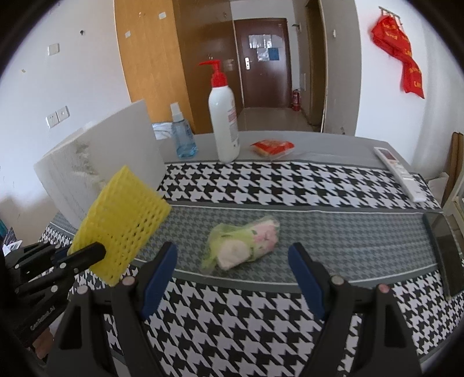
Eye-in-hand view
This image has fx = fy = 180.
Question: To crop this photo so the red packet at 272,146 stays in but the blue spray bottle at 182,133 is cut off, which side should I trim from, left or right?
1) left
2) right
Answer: 1

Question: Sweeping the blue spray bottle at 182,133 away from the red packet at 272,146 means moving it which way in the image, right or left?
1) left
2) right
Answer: 1

